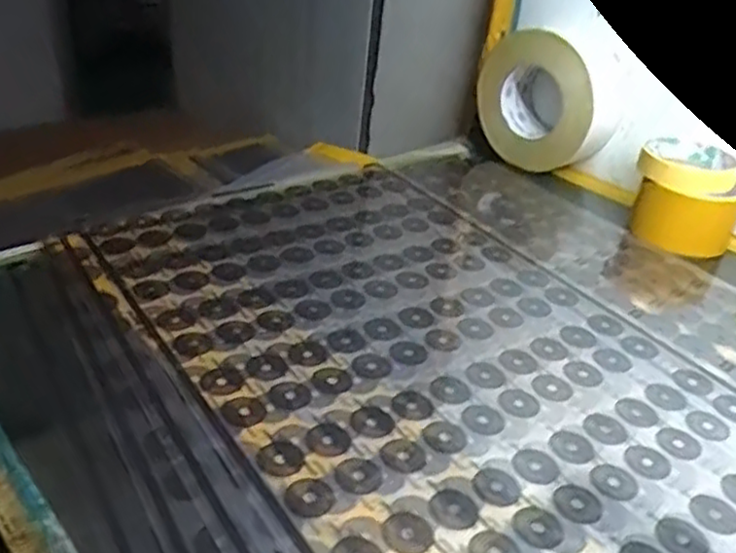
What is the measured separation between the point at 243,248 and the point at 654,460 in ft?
1.09

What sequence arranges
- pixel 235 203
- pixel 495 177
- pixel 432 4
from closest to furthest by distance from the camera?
1. pixel 235 203
2. pixel 495 177
3. pixel 432 4

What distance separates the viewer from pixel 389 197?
2.159 feet

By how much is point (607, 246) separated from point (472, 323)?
0.20m

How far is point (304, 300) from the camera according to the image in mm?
504

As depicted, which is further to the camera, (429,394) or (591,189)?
(591,189)

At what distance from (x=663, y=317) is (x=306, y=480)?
1.030 ft

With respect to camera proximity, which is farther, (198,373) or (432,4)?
(432,4)

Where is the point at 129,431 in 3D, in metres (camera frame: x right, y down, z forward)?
(-0.131, 0.085, 0.384)

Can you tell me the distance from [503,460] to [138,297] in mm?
269

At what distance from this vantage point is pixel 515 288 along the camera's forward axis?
55.0cm

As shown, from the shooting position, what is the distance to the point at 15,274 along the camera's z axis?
52.8 cm

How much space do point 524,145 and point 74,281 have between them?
0.50 metres

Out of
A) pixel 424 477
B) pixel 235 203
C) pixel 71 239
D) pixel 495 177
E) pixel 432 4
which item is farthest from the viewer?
pixel 432 4

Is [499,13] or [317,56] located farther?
[317,56]

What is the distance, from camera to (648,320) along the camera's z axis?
52.6 centimetres

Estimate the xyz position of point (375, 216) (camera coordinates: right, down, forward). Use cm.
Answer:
(0.7, -5.3, 62.7)

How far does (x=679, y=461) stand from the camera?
401 millimetres

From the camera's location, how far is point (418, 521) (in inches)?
13.64

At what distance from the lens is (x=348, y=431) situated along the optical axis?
0.40 metres

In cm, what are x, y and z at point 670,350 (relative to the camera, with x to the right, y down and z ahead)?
(21.2, 5.2, 49.8)

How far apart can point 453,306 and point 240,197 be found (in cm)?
23.9

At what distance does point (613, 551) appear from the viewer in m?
0.34
